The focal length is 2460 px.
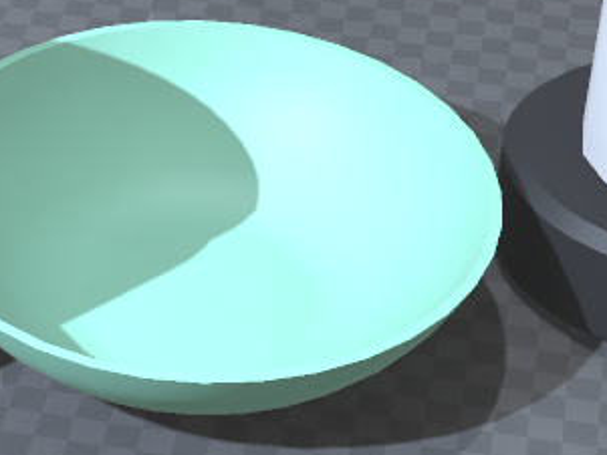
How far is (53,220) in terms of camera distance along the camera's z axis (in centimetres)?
67.5

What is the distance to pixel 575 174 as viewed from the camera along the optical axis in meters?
0.662

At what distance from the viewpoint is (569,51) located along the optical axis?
77.3cm

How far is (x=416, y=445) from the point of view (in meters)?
0.624

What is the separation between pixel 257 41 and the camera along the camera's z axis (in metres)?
0.696
